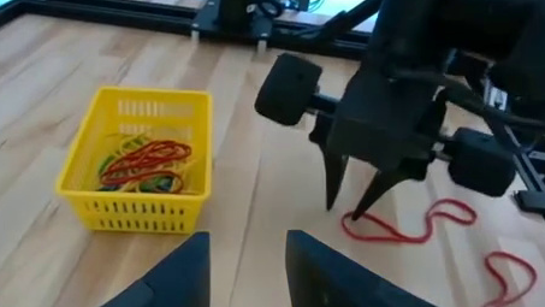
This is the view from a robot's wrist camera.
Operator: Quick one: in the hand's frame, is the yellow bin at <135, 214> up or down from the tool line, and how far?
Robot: 7.1 centimeters down
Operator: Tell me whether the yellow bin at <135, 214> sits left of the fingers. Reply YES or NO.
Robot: YES
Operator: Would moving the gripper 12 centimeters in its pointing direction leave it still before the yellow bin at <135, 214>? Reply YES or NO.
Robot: YES
